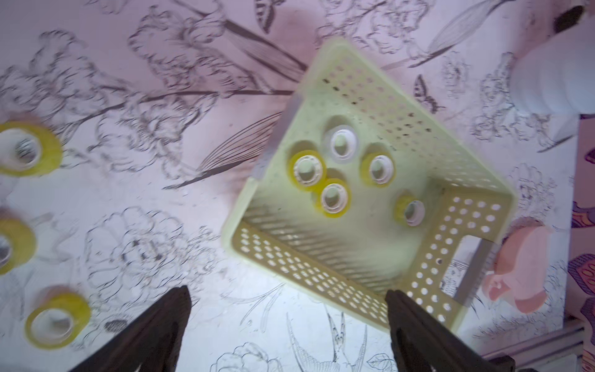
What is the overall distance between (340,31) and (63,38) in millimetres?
299

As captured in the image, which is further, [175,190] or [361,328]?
[361,328]

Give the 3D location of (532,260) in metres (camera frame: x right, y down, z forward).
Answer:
(0.436, 0.130, 0.374)

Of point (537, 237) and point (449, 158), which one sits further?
point (537, 237)

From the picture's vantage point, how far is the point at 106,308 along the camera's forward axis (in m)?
0.23

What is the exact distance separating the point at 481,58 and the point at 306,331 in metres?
0.46

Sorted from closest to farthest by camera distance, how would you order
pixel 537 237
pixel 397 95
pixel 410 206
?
pixel 397 95 < pixel 410 206 < pixel 537 237

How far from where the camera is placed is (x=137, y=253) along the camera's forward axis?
23.8cm

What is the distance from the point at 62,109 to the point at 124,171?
0.08 meters

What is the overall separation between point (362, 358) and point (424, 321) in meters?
0.32

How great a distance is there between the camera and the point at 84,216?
223mm

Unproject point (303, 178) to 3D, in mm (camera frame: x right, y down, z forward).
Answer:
(18, -6, 270)

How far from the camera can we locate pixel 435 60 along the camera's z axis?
30.1 cm

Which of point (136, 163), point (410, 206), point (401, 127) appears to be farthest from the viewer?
point (410, 206)

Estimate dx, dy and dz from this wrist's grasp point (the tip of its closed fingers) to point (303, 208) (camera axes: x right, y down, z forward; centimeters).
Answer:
(1.7, -1.9, 17.8)

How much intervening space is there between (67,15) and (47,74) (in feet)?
0.19

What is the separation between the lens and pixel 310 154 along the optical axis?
0.860ft

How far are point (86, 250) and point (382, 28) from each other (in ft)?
1.43

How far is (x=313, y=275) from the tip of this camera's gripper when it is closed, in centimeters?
16.4

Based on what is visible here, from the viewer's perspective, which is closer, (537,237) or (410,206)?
(410,206)

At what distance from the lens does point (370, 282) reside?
30.8 centimetres

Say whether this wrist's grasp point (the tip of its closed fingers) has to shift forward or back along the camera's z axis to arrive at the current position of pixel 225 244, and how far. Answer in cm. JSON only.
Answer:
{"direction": "forward", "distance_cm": 8.1}

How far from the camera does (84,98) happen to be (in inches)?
8.42

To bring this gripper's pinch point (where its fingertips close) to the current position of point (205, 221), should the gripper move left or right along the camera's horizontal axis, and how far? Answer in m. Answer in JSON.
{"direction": "left", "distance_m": 0.102}

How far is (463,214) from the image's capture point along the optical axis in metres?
0.29

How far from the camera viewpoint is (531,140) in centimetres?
35.7

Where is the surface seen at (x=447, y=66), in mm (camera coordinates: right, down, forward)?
(233, -161, 306)
